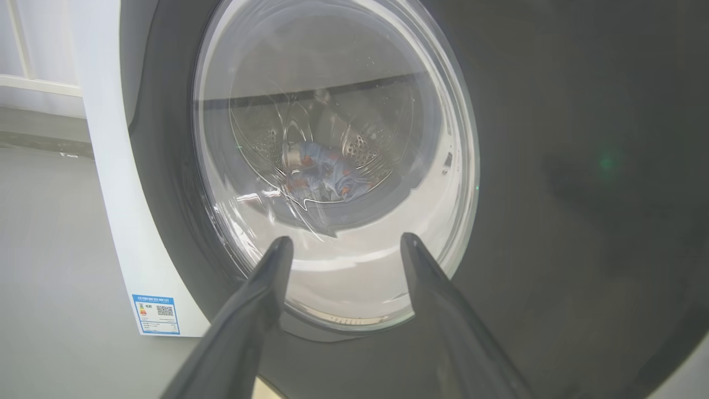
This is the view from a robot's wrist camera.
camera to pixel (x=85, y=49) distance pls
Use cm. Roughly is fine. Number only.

28

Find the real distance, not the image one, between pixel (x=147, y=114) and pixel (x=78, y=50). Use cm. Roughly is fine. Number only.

10

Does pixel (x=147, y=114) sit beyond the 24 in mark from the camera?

no

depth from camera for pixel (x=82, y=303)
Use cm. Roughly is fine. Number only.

54

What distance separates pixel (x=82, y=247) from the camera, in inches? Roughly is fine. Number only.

26

